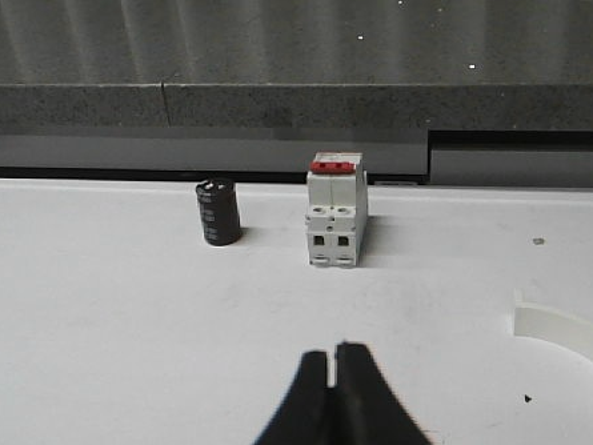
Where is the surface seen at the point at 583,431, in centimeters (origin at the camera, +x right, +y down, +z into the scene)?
(14.3, 10.4, 32.4)

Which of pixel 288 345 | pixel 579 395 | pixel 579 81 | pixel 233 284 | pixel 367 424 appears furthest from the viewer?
pixel 579 81

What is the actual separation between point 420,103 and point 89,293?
0.955ft

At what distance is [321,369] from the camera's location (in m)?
0.105

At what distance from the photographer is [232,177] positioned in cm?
62.1

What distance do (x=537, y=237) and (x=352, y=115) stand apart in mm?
178

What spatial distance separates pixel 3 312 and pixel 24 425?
4.76 inches

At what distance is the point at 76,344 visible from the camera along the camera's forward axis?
0.421m

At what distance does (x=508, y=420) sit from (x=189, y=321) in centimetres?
20.6

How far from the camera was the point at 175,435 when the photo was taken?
346 millimetres

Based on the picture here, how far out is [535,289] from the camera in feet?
1.410

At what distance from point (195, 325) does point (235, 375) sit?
59 mm

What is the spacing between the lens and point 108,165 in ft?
2.133

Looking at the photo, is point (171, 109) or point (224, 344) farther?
point (171, 109)

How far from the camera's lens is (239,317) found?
16.96 inches

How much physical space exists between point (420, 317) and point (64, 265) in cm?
27.1

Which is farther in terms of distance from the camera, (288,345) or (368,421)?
(288,345)

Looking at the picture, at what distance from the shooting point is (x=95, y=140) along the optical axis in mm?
636

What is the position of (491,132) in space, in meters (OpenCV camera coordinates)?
(0.169, -0.078, 0.564)

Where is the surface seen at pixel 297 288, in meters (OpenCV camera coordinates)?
(0.001, 0.046, 0.454)

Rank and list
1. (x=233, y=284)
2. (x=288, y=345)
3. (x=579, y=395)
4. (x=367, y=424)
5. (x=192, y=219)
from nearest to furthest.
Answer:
1. (x=367, y=424)
2. (x=579, y=395)
3. (x=288, y=345)
4. (x=233, y=284)
5. (x=192, y=219)

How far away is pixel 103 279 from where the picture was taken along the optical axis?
19.12 inches
